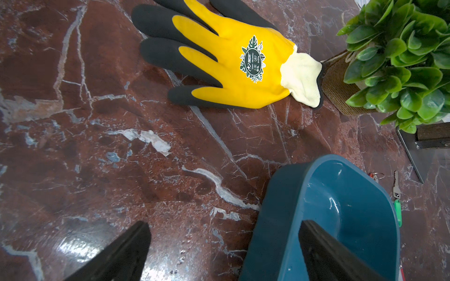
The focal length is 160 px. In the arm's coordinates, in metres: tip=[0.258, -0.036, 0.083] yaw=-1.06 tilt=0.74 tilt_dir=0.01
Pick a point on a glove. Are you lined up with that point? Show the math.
Glove: pixel (241, 57)
Where the gripper would land if lowered vertically: (194, 203)
Gap right in the picture ≈ 0.042 m
Gap up in the picture ≈ 0.148 m
Picture right, in the arm's axes = (cos(yaw), sin(yaw)) = (cos(-1.06), sin(-1.06)) = (0.489, -0.872)
Picture up, in the arm's axes = (-sin(yaw), cos(yaw)) = (0.872, 0.489)
Move = gap right * picture right + gap up * picture up = 0.042 * (0.489, -0.872) + 0.148 * (0.872, 0.489) = (0.150, 0.036) m
Goal = tip + move = (0.258, -0.036) + (0.150, 0.036) = (0.408, 0.000) m
Distance to move = sqrt(0.150^2 + 0.036^2) = 0.154 m
Lined up (within 0.02 m)? 0.154 >= 0.02, so no
